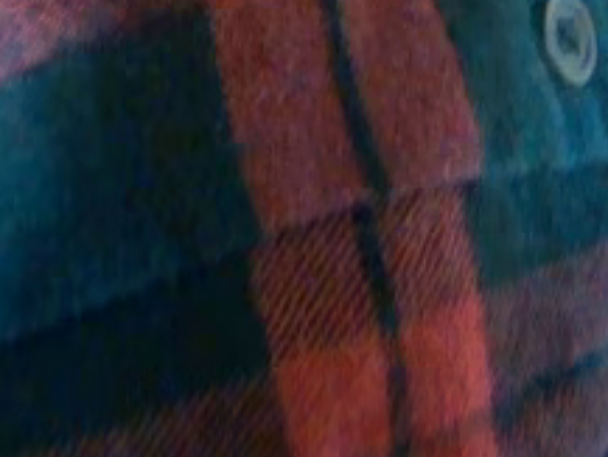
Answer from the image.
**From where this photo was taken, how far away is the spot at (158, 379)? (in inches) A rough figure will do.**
4

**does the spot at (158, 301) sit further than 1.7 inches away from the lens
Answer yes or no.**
yes

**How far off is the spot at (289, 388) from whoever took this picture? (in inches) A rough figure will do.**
4

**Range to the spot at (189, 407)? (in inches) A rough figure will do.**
4

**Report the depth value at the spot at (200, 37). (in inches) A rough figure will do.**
4

